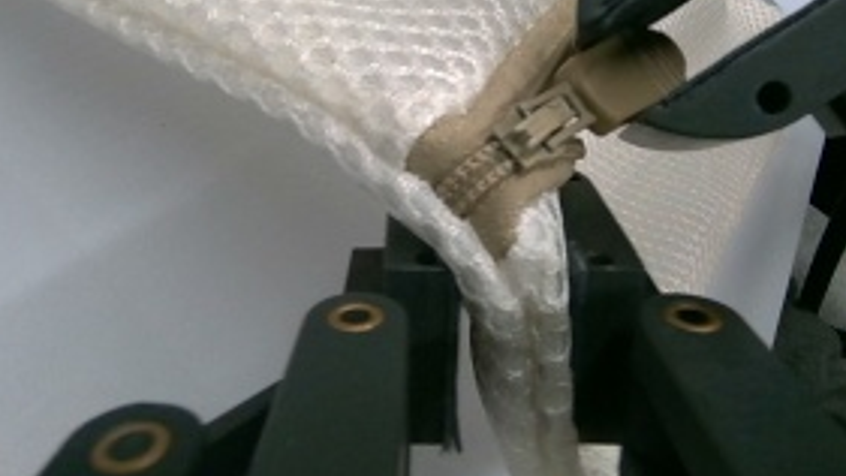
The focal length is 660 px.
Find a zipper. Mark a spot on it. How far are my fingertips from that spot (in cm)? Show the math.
Where the fingertips would meet: at (474, 221), depth ≈ 11.4 cm
Zipper: at (618, 76), depth ≈ 7.1 cm
Forward = object depth - fingertip depth = 7.1 - 11.4 = -4.3 cm
Right of the fingertips ≈ 1.2 cm
Down from the fingertips ≈ -1.8 cm
Straight-line distance = sqrt(forward^2 + right^2 + down^2) = sqrt((-4.3)^2 + 1.2^2 + (-1.8)^2) = 4.8 cm
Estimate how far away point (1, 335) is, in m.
0.099
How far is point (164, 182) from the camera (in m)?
0.124
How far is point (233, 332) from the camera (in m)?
0.115
